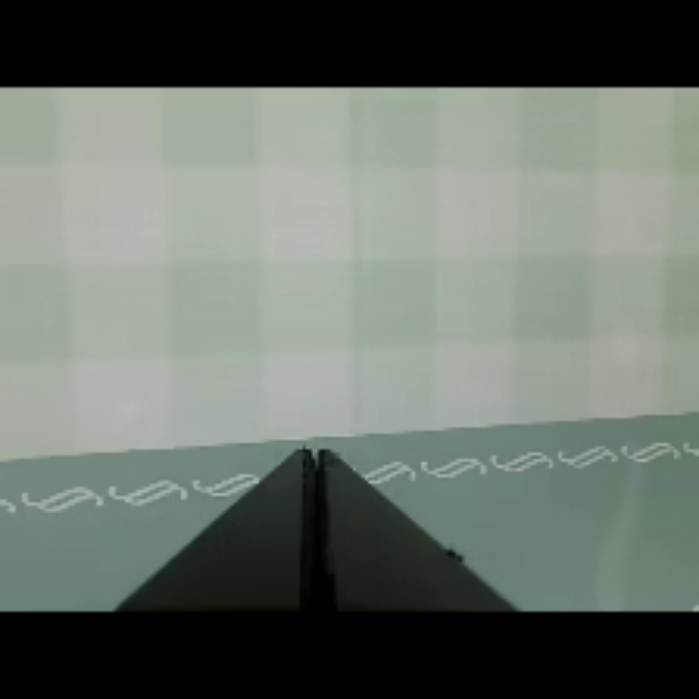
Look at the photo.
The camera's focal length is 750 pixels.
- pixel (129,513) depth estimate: 32.2 centimeters
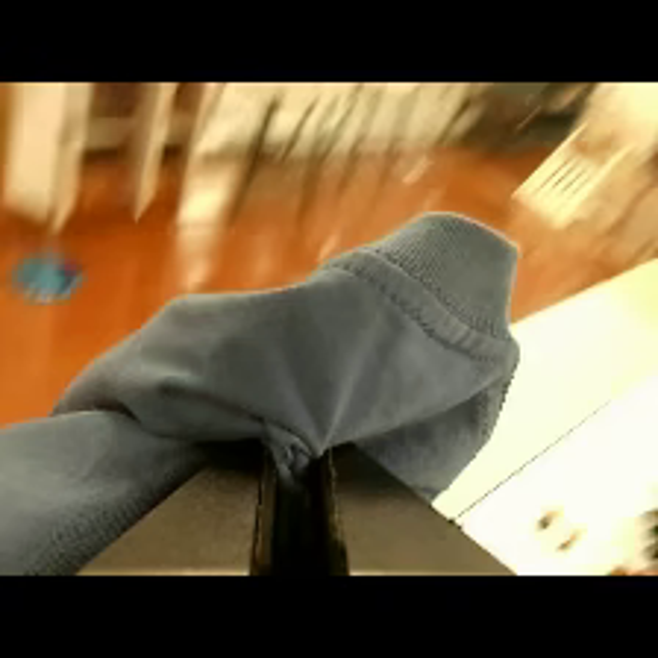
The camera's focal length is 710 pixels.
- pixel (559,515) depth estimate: 103.8 centimeters
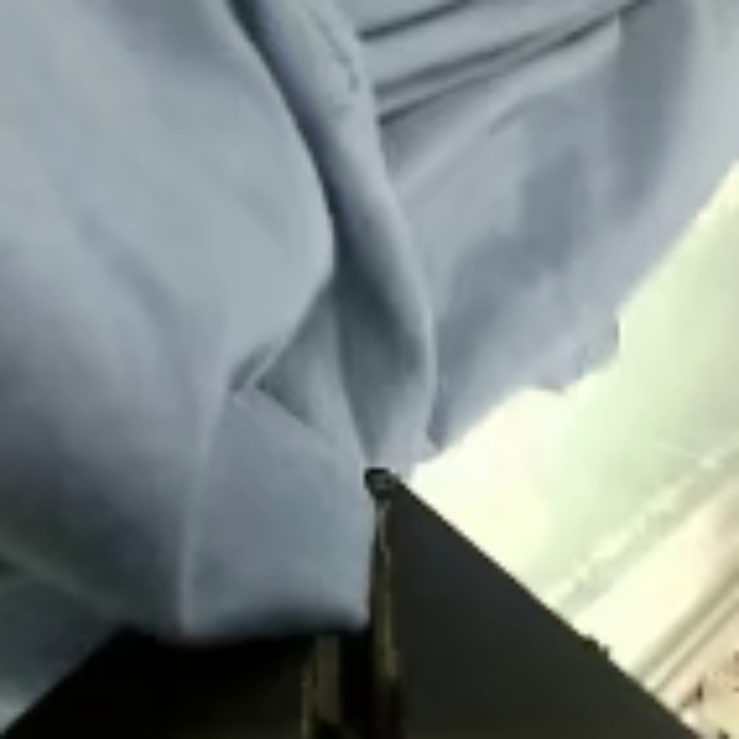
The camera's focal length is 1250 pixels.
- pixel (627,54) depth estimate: 30.9 centimeters
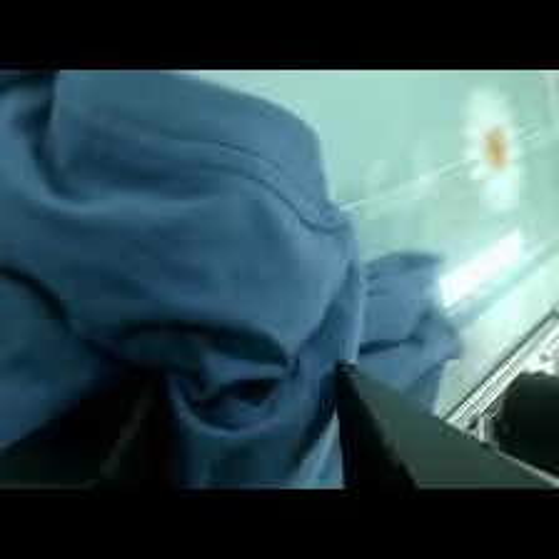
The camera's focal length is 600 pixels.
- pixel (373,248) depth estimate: 41.8 centimeters
